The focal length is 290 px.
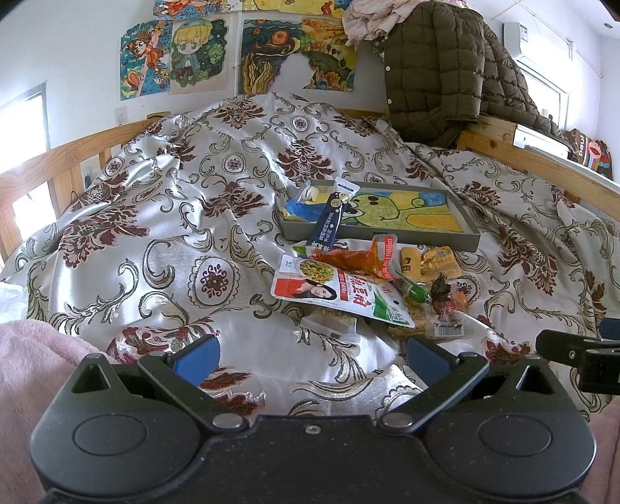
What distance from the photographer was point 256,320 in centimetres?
27.9

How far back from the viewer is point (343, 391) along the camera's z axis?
19.4 cm

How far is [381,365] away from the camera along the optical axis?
0.886 feet

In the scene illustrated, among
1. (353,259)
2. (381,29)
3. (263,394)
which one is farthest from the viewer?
(381,29)

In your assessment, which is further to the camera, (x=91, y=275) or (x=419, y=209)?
(x=419, y=209)

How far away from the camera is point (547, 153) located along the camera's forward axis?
53.4 cm

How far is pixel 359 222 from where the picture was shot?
554 mm

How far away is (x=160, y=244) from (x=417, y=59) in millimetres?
1011

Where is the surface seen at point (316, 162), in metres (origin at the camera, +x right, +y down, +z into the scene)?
(0.007, -0.286, 0.752)

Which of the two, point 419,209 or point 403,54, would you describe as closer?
point 419,209

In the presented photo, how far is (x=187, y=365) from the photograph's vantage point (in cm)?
10.2

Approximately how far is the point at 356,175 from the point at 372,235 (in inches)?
13.94

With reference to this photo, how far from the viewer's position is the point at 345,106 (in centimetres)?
118.9

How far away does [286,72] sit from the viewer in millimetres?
1053

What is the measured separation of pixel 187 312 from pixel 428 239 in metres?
0.376

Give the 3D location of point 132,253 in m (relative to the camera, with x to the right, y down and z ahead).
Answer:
(-0.209, -0.017, 0.289)

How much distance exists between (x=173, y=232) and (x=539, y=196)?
0.757 meters
